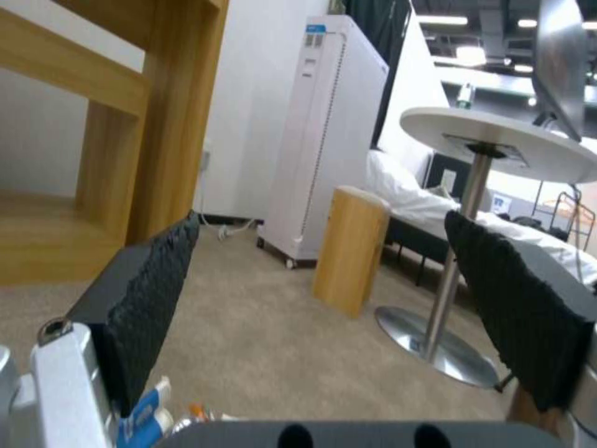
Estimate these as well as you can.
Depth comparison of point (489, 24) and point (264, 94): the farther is point (489, 24).
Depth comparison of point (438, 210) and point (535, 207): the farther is point (535, 207).
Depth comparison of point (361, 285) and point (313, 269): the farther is point (313, 269).
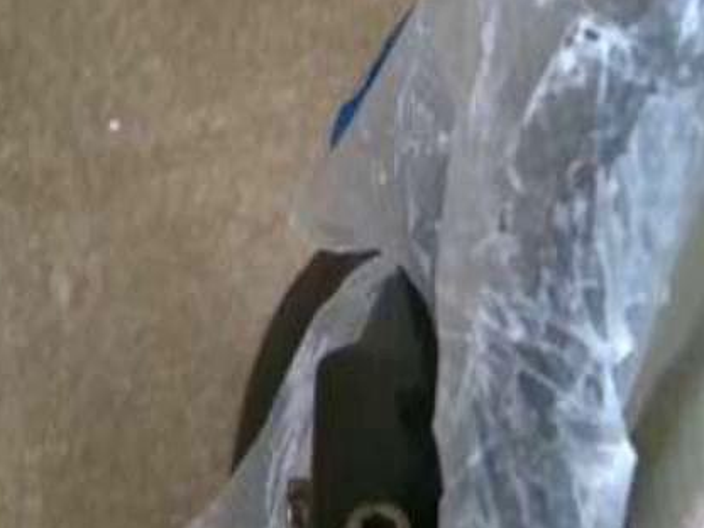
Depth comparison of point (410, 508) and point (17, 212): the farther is point (17, 212).
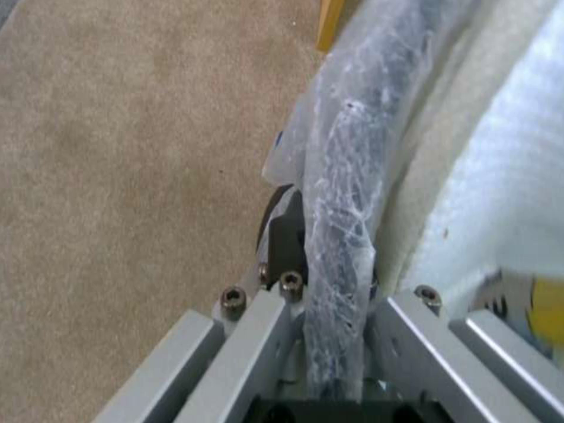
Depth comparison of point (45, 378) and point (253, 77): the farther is point (253, 77).
